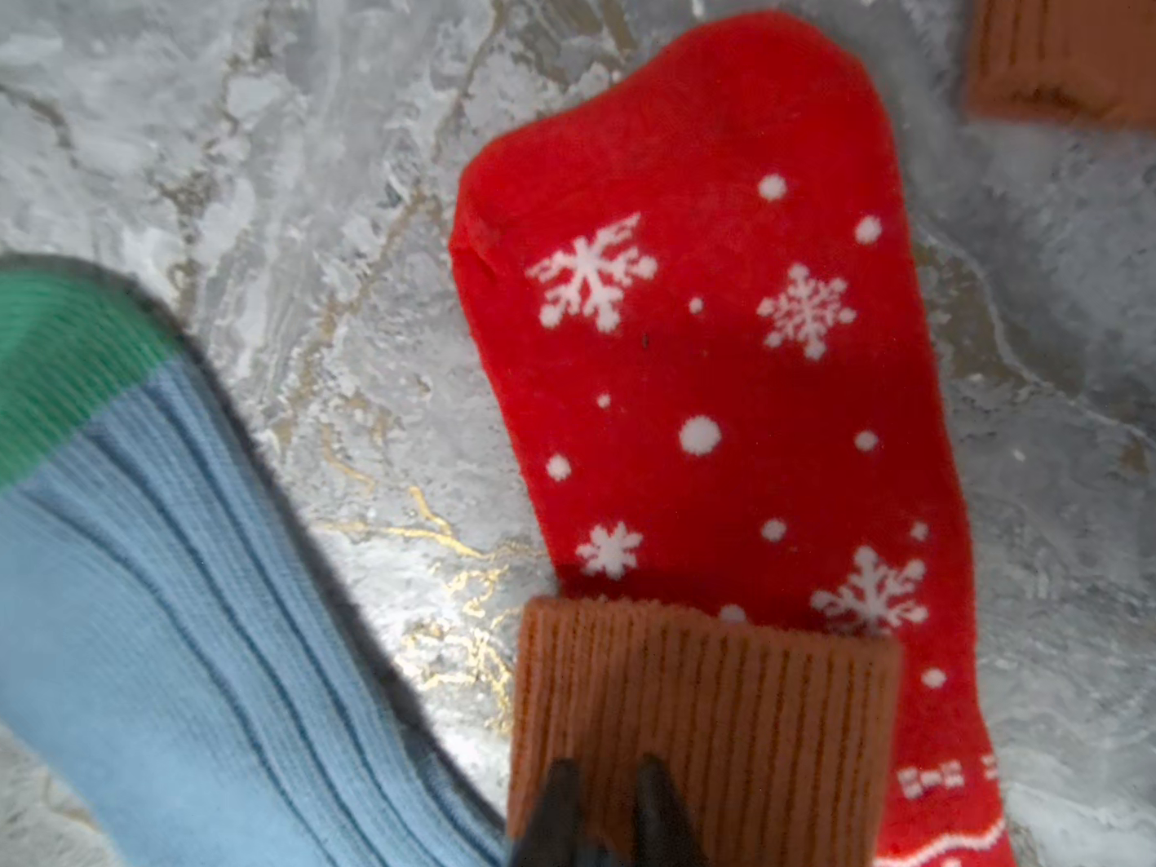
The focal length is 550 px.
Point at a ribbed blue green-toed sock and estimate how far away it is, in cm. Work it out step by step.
Pixel: (134, 610)
Endpoints: (22, 739), (300, 557)
Apparent size = sqrt((300 - 22)**2 + (739 - 557)**2) = 332 px
Physical size ~ 7.5 cm
Depth = focal length * physical size / apparent size = 550 * 7.5 / 332 = 12.4 cm
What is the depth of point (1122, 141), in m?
0.104
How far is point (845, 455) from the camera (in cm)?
10.6
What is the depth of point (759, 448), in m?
0.106
